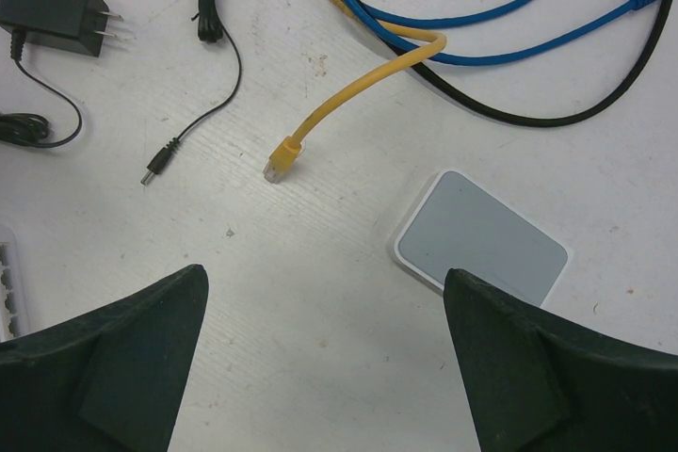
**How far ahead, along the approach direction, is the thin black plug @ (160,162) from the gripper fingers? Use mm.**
Around 115 millimetres

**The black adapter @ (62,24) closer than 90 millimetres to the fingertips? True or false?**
False

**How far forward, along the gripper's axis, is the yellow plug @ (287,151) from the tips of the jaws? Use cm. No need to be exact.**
Around 10 centimetres

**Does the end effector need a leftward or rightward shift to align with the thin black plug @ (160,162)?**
Left

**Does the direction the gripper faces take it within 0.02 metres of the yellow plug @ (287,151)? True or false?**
False

